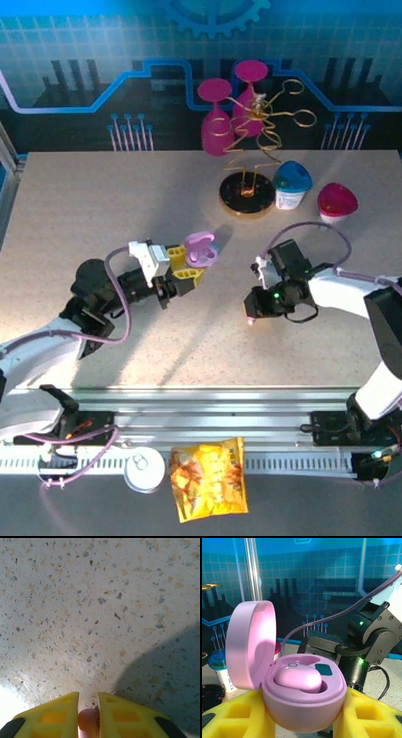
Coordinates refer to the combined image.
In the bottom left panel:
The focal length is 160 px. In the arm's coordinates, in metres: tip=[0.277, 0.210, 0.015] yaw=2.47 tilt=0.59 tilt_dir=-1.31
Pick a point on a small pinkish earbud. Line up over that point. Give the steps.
Small pinkish earbud: pixel (88, 722)
Where the gripper would land: (93, 695)
Offset right in the image: about 0.003 m
Offset up in the image: about -0.010 m
Image right, in the arm's axes = (cos(yaw), sin(yaw)) = (cos(2.47), sin(2.47)) = (-0.783, 0.622)
Image up, in the arm's axes = (-sin(yaw), cos(yaw)) = (-0.622, -0.783)
Move = offset right * image right + offset up * image up = 0.003 * (-0.783, 0.622) + (-0.010) * (-0.622, -0.783) = (0.004, 0.010) m
Target = tip + move = (0.277, 0.210) + (0.004, 0.010) = (0.281, 0.220) m
Length of the move = sqrt(0.004^2 + 0.010^2) = 0.011 m
Lined up before the move (within 0.02 m)? 0.011 < 0.02, so yes
